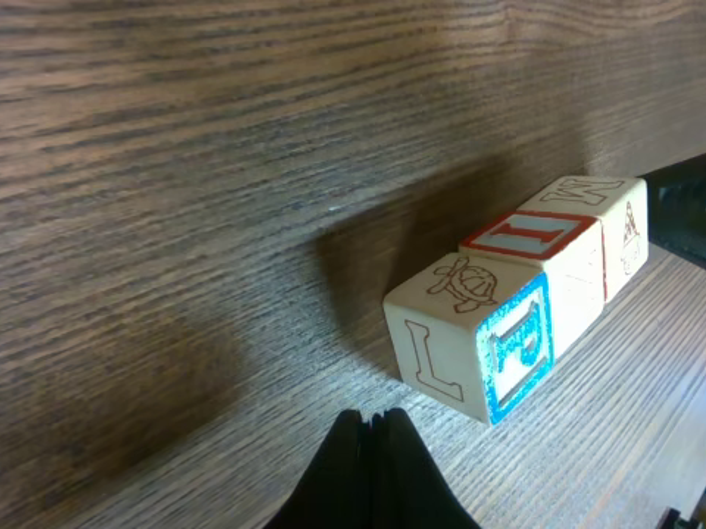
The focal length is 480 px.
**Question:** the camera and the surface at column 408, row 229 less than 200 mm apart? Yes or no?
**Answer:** yes

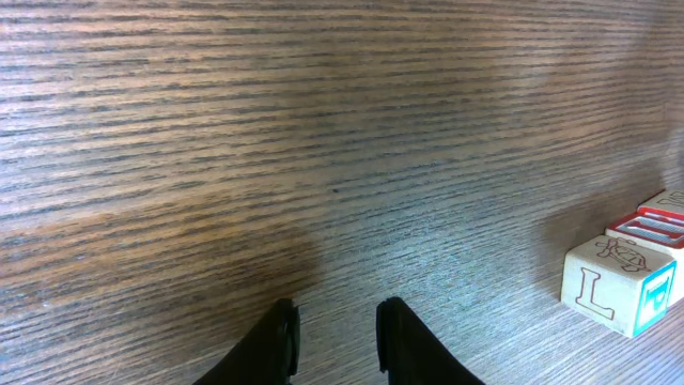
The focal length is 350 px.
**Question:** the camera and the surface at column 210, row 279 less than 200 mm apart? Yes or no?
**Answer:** yes

